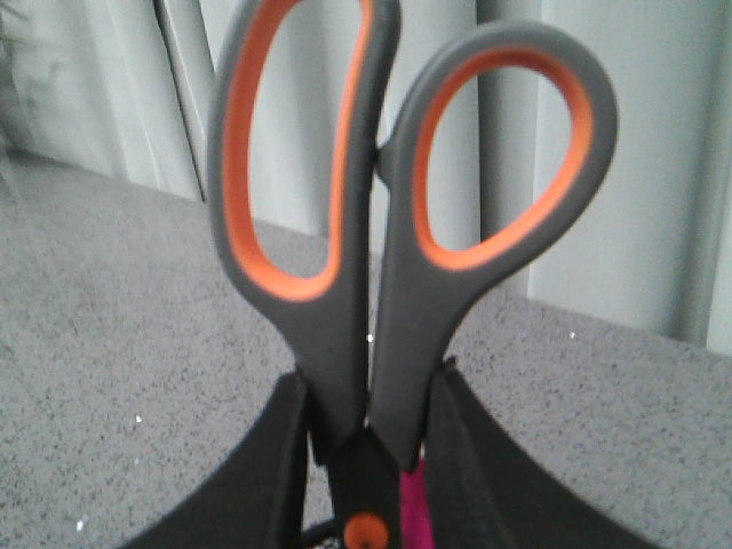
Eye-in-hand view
Prompt: distance camera pixel (551, 353)
Response: 13.8 inches

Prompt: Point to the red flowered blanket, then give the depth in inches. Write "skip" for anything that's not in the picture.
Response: skip

Prompt: From where this photo was taken, how far away is the scissors at (343, 332)? Write "skip" for anything that's not in the picture.
Response: 4.2 inches

